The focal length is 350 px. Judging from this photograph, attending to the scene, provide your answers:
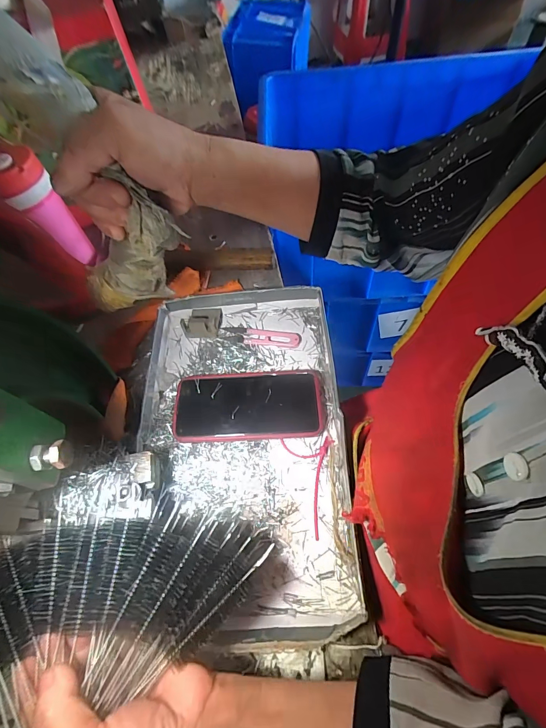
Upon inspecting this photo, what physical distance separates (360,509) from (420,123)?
922 millimetres

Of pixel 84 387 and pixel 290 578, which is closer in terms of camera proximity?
pixel 290 578

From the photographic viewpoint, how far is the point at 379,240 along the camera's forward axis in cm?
32.2

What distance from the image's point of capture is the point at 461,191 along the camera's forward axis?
232 mm

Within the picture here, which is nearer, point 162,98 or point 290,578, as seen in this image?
point 290,578

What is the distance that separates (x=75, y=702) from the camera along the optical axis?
0.617ft

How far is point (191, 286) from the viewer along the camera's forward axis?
476 mm

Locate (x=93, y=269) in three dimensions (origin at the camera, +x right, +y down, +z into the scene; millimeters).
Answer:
(-164, -87, 318)

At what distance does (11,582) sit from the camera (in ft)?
0.758

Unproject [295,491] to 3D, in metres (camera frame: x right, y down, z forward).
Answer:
(0.023, 0.128, 0.350)

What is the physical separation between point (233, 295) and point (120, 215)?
0.218 metres

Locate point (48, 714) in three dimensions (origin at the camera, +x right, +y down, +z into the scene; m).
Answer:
(-0.117, 0.182, 0.181)

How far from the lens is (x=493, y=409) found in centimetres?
17.7

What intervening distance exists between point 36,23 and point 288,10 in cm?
120.6

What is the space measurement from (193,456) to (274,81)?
755mm

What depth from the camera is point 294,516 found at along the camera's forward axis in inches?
13.32

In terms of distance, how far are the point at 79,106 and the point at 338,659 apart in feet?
1.411

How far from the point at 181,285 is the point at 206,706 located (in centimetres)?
41.5

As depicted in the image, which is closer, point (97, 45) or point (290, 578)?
point (290, 578)

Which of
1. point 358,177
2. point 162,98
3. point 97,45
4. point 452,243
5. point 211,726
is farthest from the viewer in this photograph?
point 162,98

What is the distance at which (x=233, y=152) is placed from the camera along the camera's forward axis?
254 millimetres

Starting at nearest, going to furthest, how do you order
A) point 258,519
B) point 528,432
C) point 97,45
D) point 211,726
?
1. point 528,432
2. point 211,726
3. point 258,519
4. point 97,45

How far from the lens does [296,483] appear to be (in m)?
0.354
